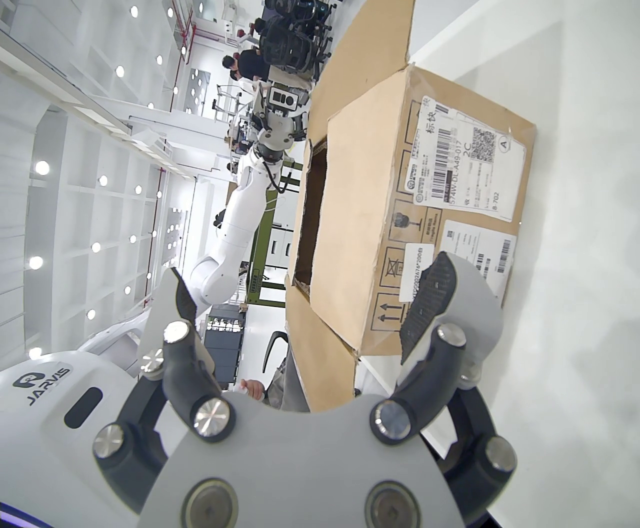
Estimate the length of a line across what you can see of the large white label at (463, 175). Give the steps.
True size ≈ 7.7 cm
Edge pixels: (456, 209), (475, 120)
Apparent size = √((475 − 456)² + (209 − 120)²) = 91 px
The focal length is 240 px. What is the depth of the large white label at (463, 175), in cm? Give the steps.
Depth = focal length × true size / apparent size = 240 × 7.7 / 91 = 20.3 cm
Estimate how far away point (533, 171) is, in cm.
21.8
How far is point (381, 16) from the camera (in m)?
0.205
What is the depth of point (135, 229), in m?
6.227
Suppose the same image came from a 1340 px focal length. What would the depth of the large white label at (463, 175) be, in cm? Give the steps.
Depth = focal length × true size / apparent size = 1340 × 7.7 / 91 = 113.4 cm
